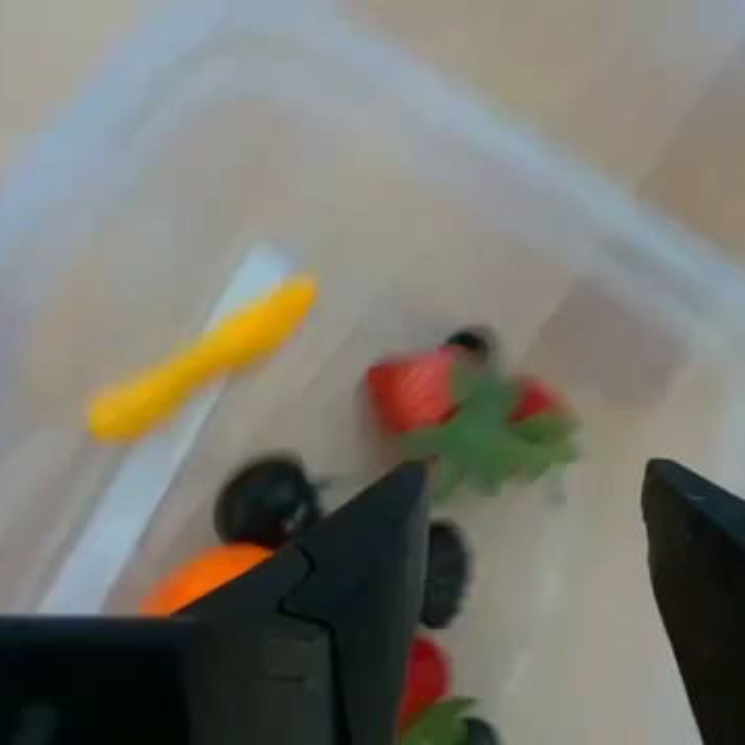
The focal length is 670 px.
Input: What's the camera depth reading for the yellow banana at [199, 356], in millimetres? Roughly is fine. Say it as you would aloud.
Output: One hundred seventy-one millimetres.
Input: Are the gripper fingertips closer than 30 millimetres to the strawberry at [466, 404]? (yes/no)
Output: No.
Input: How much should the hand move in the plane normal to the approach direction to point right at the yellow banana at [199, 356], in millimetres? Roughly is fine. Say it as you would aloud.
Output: Left eighty millimetres, up two millimetres.
